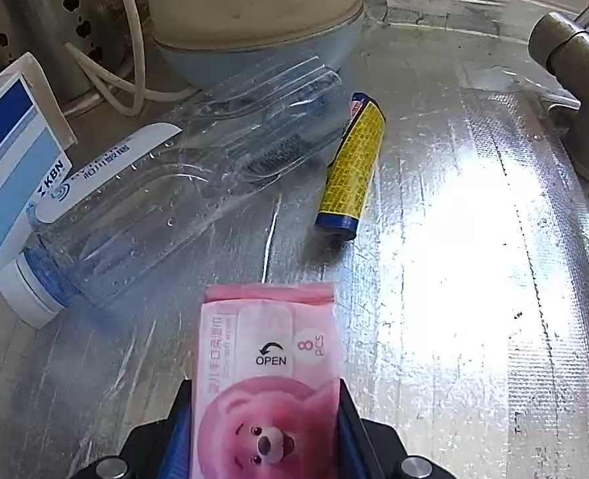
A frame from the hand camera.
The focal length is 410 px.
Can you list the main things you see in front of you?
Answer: I see a clear plastic bottle, a yellow-and-blue cylinder, a pink packet with a bear on it, part of a blue-and-white box and a bowl on a metal surface.
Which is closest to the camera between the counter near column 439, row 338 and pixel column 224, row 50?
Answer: the counter near column 439, row 338
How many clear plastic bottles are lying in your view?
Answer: There is one clear plastic bottle.
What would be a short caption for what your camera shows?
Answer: Gripper and assorted items on a shiny metal surface
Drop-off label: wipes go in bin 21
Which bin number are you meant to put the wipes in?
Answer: Bin 21
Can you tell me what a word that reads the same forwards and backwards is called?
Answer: It is called a palindrome.
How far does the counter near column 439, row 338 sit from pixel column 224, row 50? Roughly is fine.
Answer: 181 millimetres
